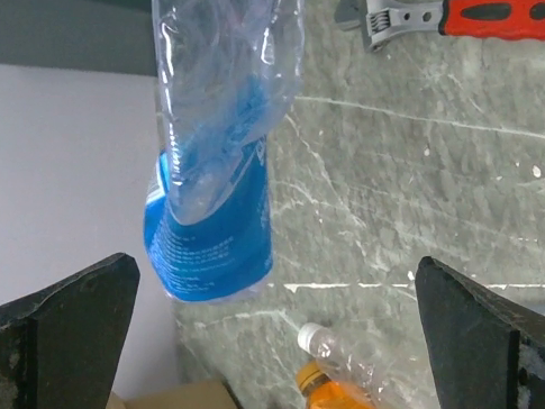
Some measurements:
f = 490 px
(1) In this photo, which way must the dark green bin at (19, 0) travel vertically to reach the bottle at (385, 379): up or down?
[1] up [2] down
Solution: [2]
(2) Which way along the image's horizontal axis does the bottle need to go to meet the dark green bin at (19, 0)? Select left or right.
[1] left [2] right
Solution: [1]
